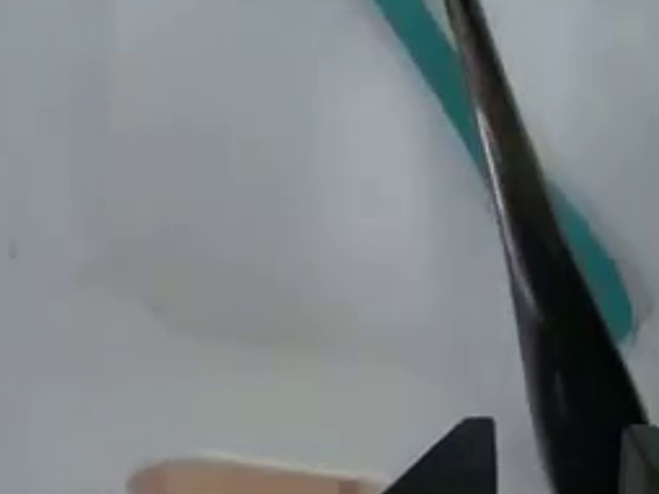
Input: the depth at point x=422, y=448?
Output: Around 19.6 centimetres.
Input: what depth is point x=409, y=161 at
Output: 18.4 centimetres, roughly.
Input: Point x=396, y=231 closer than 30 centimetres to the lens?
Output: yes
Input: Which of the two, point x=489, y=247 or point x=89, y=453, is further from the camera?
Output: Point x=489, y=247, I'd say.
